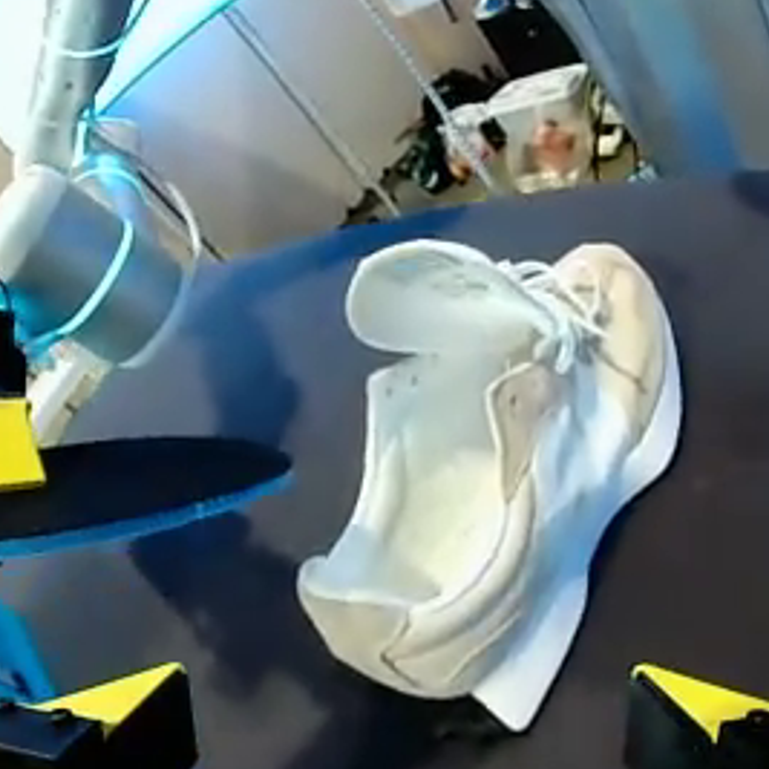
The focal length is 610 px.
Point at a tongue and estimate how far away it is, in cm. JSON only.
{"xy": [421, 295], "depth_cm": 26.1}
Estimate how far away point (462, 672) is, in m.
0.236
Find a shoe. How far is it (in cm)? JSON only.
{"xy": [522, 419], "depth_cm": 24.1}
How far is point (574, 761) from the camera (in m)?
0.241
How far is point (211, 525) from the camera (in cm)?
51.6
